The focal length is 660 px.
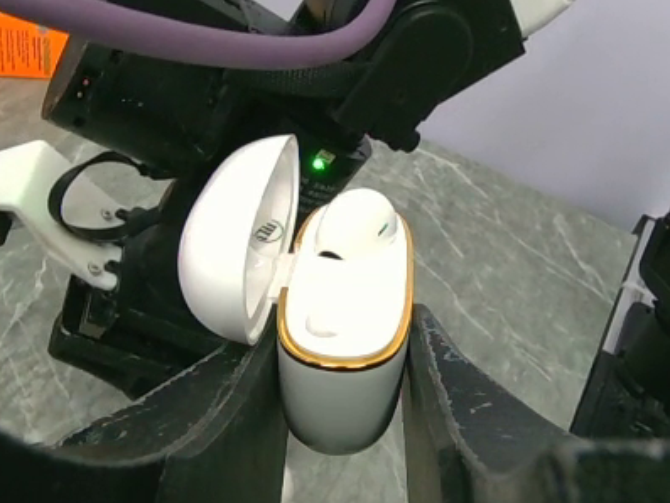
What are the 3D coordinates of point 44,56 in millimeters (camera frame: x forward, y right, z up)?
(686, -296, 199)

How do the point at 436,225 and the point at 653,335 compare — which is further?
the point at 436,225

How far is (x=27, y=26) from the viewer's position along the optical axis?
26.05 inches

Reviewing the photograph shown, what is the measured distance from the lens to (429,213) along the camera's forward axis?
0.648 metres

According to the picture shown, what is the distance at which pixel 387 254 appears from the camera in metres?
0.126

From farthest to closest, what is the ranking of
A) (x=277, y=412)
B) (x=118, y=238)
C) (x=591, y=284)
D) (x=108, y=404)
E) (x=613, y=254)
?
1. (x=613, y=254)
2. (x=591, y=284)
3. (x=108, y=404)
4. (x=118, y=238)
5. (x=277, y=412)

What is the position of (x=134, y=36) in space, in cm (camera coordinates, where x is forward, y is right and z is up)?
(12.4, -3.7, 4.0)

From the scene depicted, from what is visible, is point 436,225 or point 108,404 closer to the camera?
point 108,404

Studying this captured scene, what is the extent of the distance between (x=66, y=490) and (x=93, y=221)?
10.64 inches

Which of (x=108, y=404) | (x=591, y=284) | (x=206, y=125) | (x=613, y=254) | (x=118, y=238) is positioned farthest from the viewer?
(x=613, y=254)

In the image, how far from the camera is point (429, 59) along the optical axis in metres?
0.224

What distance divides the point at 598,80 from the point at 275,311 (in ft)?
2.183

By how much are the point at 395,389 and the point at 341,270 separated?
2.3 centimetres

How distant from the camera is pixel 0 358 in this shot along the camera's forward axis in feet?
1.352

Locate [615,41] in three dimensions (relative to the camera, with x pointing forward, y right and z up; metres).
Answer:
(0.664, 0.292, 0.219)

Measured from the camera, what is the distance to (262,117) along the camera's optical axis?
252mm

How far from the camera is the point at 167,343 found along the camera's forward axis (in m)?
0.295

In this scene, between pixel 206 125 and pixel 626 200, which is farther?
pixel 626 200

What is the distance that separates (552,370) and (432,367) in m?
0.433

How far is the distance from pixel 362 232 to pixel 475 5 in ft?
0.454

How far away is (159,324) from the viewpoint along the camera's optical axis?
0.286 meters

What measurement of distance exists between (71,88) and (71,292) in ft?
0.335

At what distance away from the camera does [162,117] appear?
9.25 inches
